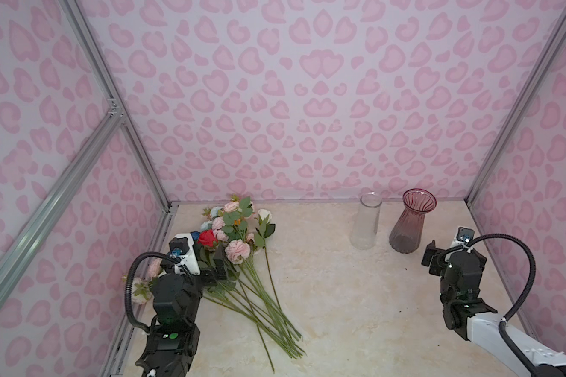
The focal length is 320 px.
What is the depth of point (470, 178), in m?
1.197
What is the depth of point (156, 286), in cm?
58.8
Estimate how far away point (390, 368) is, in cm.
84.5
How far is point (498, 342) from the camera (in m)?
0.551
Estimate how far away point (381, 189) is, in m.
1.240
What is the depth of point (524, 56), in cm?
87.1
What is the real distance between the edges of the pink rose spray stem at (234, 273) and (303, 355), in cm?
32.6
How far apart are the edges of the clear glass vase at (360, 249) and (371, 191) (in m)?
0.221
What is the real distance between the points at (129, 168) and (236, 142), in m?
0.357
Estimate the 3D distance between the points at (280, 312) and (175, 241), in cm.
41.0
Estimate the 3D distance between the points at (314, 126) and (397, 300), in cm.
60.8
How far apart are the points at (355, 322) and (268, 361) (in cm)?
26.8
